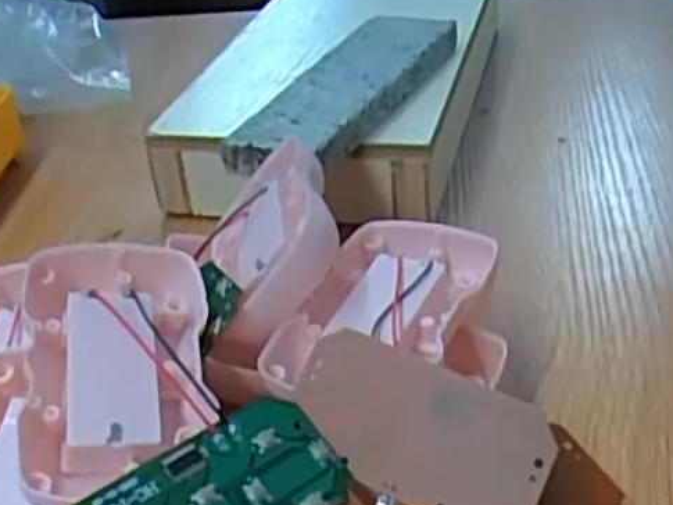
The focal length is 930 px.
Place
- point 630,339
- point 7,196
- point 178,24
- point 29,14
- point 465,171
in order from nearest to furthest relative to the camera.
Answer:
point 630,339, point 465,171, point 7,196, point 29,14, point 178,24

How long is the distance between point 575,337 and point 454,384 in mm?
100

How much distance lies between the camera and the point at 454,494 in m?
0.25

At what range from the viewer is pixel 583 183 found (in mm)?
436

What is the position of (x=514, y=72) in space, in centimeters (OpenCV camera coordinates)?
(11.1, -11.2, 57.7)

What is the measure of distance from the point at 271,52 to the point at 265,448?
286 mm

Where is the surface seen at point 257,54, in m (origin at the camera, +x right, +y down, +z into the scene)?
(-0.042, -0.105, 0.490)

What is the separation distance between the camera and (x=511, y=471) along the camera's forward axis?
246 millimetres

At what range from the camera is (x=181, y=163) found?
0.43 metres

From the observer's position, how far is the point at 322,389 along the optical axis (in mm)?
270

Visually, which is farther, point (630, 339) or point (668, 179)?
point (668, 179)

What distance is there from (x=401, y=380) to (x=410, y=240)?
82 mm

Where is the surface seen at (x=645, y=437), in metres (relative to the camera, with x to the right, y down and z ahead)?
(0.099, 0.059, 0.296)

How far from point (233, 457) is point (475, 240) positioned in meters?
0.12

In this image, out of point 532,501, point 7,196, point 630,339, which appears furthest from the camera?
point 7,196

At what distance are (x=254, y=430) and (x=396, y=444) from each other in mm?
40

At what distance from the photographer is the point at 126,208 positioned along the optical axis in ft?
1.65

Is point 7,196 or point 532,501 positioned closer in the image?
point 532,501

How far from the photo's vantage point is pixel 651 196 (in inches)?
16.74

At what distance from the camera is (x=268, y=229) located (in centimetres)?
32.1

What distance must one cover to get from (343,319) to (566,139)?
226 millimetres

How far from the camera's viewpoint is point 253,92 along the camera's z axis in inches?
17.82
